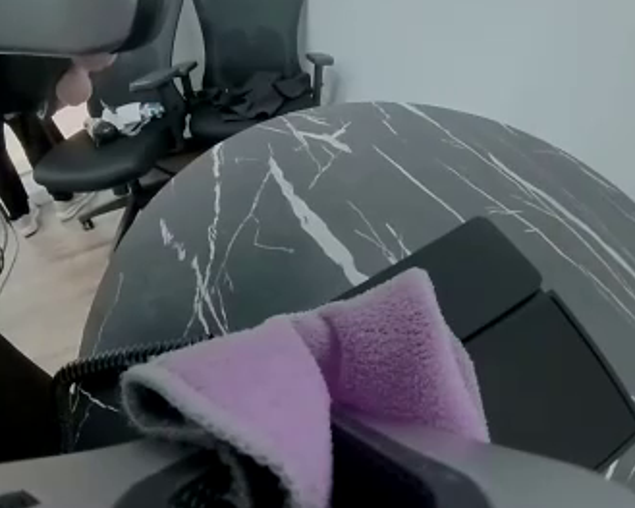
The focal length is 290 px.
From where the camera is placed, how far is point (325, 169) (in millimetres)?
339

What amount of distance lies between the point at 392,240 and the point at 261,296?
0.426 ft

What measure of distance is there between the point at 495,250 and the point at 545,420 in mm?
74

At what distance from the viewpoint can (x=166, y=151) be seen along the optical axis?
1003 mm

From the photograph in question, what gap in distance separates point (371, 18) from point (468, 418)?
1.186 meters

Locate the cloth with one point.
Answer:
(327, 389)

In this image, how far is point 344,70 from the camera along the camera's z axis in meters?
1.125

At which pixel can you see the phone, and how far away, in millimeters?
[551, 356], 95 millimeters

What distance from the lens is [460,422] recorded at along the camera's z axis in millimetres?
92

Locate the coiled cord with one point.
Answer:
[110,356]

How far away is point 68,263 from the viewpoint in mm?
1067

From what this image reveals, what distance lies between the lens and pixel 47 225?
1218 millimetres

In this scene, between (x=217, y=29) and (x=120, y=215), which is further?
(x=120, y=215)

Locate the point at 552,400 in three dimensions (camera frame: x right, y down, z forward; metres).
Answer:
(0.091, 0.055, 0.087)

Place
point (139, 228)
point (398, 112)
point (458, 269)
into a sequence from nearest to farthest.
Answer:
point (458, 269) → point (139, 228) → point (398, 112)

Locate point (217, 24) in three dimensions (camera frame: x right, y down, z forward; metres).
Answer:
(-0.435, -1.031, 1.081)

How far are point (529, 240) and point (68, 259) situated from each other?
1.576 m

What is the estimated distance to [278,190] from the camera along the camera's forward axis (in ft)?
1.005

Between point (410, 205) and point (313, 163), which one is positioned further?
point (313, 163)

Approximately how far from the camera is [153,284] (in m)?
0.218
